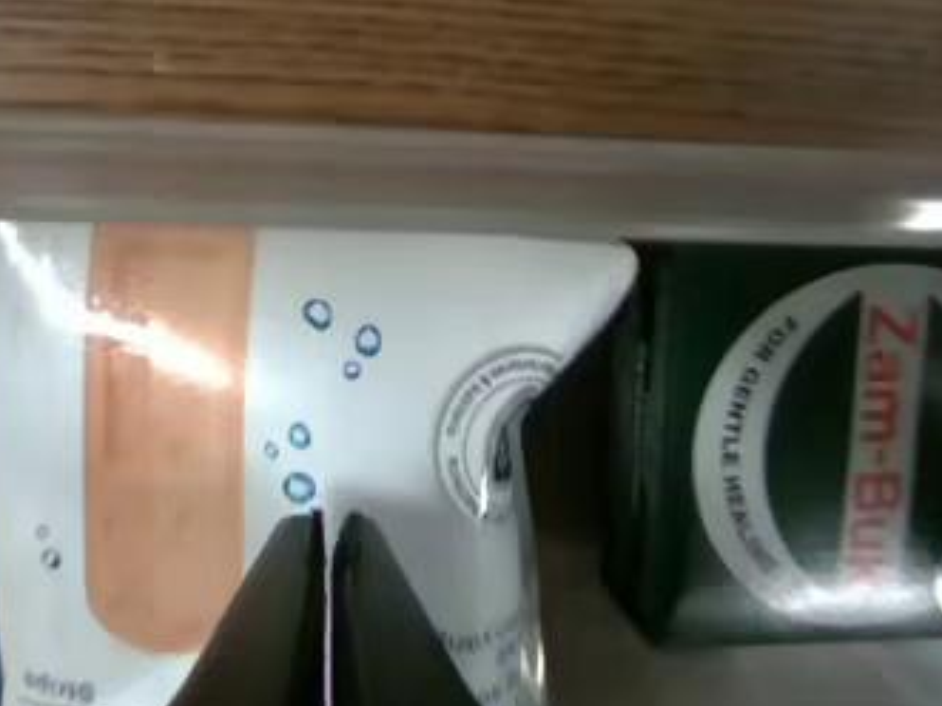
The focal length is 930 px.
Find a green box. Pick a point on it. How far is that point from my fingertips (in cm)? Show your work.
Where the fingertips would meet: at (329, 563), depth: about 9.5 cm
Green box: at (838, 371), depth: about 13.0 cm
Ahead = object depth - fingertip depth = 13.0 - 9.5 = 3.5 cm
Right of the fingertips: about 7.2 cm
Down from the fingertips: about -1.4 cm
Straight-line distance = sqrt(ahead^2 + right^2 + down^2) = sqrt(3.5^2 + 7.2^2 + (-1.4)^2) = 8.1 cm
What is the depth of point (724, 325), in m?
0.130
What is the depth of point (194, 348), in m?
0.117
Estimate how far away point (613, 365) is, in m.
0.150
